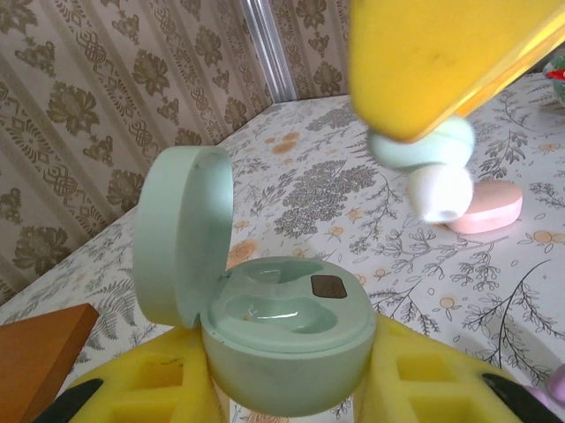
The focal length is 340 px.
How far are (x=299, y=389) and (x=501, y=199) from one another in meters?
0.26

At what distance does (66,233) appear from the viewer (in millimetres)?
477

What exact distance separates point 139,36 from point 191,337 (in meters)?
0.59

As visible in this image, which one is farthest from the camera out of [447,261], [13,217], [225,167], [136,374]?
[13,217]

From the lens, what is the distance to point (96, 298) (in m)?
0.36

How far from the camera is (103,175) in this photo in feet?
1.68

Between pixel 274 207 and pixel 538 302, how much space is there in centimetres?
26.5

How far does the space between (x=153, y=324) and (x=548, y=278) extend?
1.005ft

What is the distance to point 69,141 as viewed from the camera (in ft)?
1.55

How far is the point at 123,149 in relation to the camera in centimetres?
53.2

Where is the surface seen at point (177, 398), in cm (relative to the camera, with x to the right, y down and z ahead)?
(-1.8, 3.1, 5.7)

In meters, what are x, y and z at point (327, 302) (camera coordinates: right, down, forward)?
(0.009, 0.020, 0.077)

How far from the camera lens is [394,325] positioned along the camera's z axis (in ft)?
0.26

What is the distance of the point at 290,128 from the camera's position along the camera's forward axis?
610mm

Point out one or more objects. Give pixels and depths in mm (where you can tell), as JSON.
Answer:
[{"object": "closed pink case", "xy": [485, 207], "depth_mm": 261}, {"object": "mint green charging case", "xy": [287, 330]}]

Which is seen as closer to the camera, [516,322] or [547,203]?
[516,322]

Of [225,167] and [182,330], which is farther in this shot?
[225,167]

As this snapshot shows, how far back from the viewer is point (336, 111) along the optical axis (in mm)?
608
